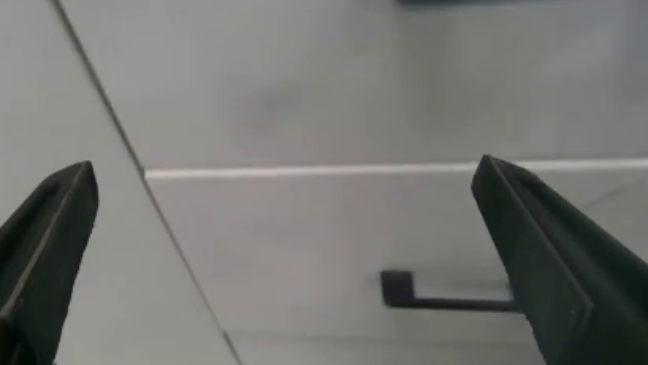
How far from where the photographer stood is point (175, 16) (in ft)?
0.722

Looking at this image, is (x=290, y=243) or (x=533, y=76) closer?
(x=533, y=76)

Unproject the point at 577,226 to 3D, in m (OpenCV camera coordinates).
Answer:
(0.049, 0.009, 0.109)

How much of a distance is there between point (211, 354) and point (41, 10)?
16.31 inches

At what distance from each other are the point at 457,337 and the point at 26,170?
0.364 meters

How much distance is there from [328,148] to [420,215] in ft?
0.260

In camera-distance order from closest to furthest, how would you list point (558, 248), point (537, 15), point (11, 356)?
point (11, 356) < point (558, 248) < point (537, 15)

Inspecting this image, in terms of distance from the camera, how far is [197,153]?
0.288m

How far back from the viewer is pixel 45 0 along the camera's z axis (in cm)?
21.3

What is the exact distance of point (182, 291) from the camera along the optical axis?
0.425 m

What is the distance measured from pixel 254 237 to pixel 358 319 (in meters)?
0.141

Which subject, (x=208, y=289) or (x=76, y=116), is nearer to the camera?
(x=76, y=116)

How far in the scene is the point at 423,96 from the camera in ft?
0.829

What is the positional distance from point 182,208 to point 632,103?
9.66 inches

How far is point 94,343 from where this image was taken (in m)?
0.535

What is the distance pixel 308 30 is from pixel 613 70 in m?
0.130

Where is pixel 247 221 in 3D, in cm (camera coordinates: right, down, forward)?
(-5.0, 2.5, 33.8)

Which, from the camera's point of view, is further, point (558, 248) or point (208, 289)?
point (208, 289)

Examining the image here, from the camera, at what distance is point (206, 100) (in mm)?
258

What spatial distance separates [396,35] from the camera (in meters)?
0.227

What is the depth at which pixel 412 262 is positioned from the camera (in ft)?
1.204

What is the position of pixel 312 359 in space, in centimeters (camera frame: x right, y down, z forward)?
(-1.2, 18.0, 52.9)

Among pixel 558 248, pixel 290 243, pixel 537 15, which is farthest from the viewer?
pixel 290 243
